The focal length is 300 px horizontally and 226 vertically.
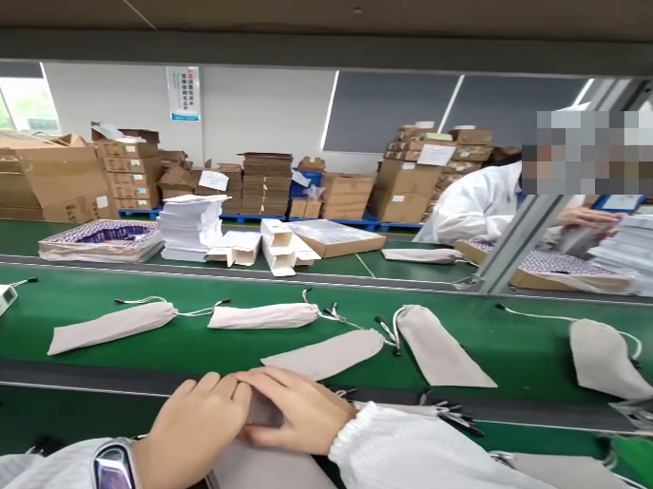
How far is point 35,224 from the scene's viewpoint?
85.4cm

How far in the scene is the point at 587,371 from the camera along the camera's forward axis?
48.1 cm

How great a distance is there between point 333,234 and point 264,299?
1.312ft

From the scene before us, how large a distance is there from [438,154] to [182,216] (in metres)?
3.167

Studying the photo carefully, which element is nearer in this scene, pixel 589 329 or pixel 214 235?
pixel 589 329

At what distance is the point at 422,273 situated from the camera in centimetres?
87.0

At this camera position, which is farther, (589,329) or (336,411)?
(589,329)

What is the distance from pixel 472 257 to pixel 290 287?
0.563m

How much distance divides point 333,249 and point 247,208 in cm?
266.5

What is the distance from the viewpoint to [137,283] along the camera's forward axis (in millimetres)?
520

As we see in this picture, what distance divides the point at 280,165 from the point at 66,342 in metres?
3.036

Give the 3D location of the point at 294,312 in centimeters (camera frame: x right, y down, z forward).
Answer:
(-5.0, 14.1, 45.1)

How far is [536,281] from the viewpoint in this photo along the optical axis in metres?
0.758

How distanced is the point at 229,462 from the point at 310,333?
0.276 metres

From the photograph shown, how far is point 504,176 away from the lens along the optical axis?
1.084 m

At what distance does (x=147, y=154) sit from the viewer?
2983 mm

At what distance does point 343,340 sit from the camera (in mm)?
406

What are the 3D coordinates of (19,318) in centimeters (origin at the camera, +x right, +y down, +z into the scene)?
(-50.9, 16.0, 36.9)

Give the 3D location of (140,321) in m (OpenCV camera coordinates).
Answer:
(-0.269, 0.147, 0.369)

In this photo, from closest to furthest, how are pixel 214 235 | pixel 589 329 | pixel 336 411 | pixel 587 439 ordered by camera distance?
pixel 336 411, pixel 587 439, pixel 589 329, pixel 214 235

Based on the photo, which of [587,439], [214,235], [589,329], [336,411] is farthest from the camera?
[214,235]

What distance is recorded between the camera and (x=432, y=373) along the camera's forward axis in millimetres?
406

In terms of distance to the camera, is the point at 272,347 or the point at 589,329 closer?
the point at 272,347
